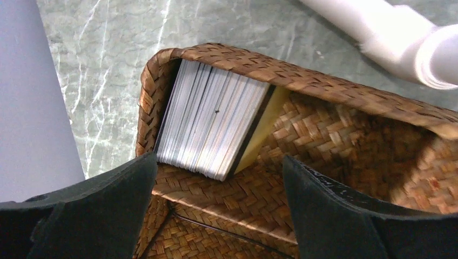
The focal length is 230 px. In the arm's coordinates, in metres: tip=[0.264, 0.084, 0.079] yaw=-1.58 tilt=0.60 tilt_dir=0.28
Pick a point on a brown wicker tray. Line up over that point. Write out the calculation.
Brown wicker tray: at (372, 137)
Going straight down, the gripper lands at: (224, 149)
Error right in the picture ≈ 0.105 m
Error up in the picture ≈ 0.006 m
Picture right, in the arm's axes = (cos(yaw), sin(yaw)) = (cos(-1.58), sin(-1.58)) = (-0.009, -1.000)
Picture up, in the arm's axes = (-sin(yaw), cos(yaw)) = (1.000, -0.009)
Move = error right * picture right + error up * picture up = 0.105 * (-0.009, -1.000) + 0.006 * (1.000, -0.009) = (0.005, -0.105) m
New position = tip + move = (0.264, 0.084) + (0.005, -0.105) = (0.269, -0.021) m
Distance to move = sqrt(0.005^2 + (-0.105)^2) = 0.105 m
Lined up to begin with (within 0.02 m)? 0.105 >= 0.02, so no
